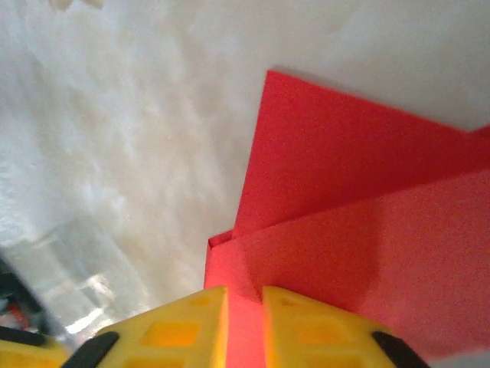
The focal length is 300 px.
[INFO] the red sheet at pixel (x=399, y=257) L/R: right
